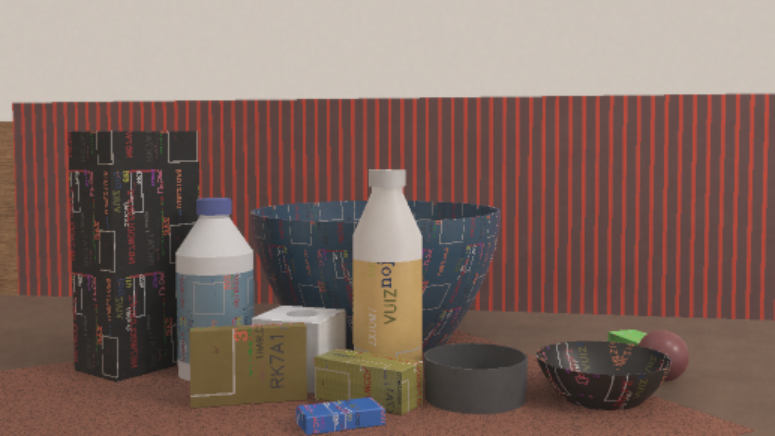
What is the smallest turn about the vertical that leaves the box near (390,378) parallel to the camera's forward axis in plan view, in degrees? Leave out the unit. 58
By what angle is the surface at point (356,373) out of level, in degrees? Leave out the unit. 90
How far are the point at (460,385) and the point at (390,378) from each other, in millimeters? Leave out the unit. 53
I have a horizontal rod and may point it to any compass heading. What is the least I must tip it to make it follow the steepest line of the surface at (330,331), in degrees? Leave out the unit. 90
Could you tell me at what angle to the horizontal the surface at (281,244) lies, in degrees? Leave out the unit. 79
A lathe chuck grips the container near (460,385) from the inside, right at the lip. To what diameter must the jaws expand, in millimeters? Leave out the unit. 79
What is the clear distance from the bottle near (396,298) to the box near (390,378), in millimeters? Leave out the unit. 4
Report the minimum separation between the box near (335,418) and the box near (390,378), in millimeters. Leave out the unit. 6
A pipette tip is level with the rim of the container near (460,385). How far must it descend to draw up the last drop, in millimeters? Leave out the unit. 29
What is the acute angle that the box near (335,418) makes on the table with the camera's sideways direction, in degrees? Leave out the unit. 21
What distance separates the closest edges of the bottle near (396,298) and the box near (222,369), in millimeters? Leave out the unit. 45
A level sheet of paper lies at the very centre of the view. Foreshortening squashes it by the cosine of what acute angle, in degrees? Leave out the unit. 84
